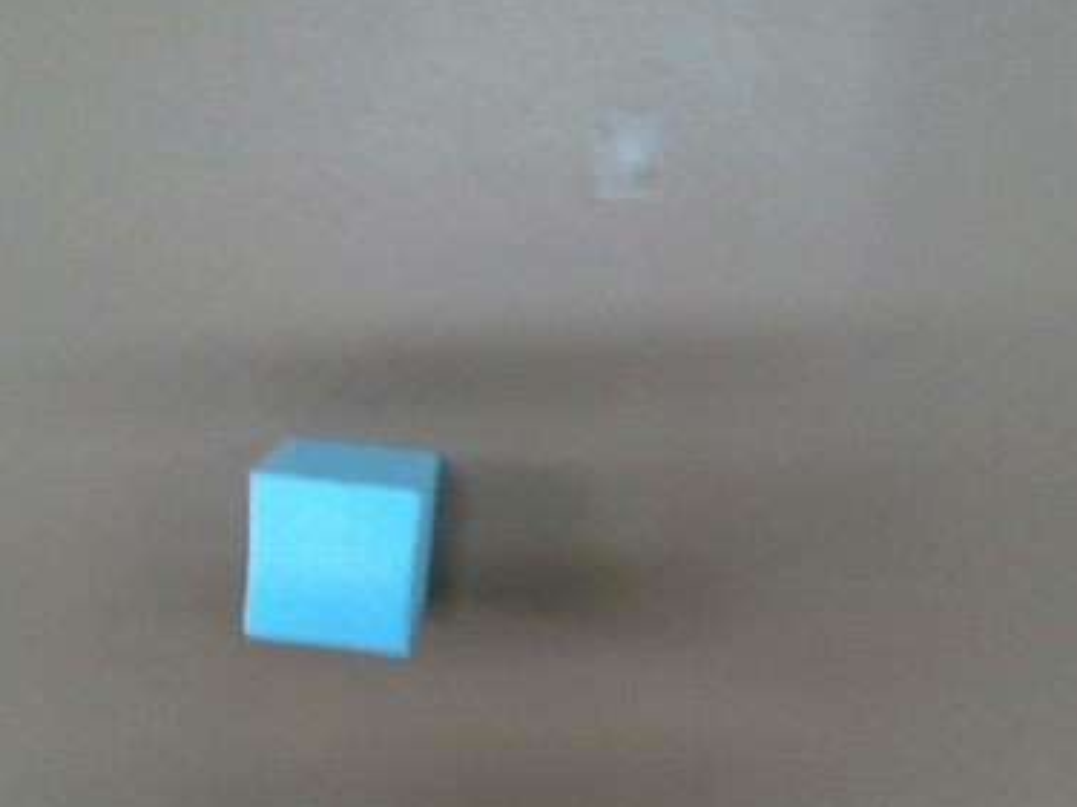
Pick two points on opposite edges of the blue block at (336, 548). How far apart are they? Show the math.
Actual span ≈ 7.7 cm
Opposite edges: (326, 644), (348, 444)
Span in the image = √((348 − 326)² + (644 − 444)²) = 201 px
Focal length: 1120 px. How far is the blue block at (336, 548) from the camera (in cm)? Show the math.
Distance = focal length × actual span / span in the image = 1120 × 7.7 / 201 = 42.9 cm
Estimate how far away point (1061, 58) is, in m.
0.392
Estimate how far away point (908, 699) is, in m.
0.462
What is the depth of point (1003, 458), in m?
0.432
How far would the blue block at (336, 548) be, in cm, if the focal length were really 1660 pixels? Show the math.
Distance = focal length × actual span / span in the image = 1660 × 7.7 / 201 = 63.6 cm
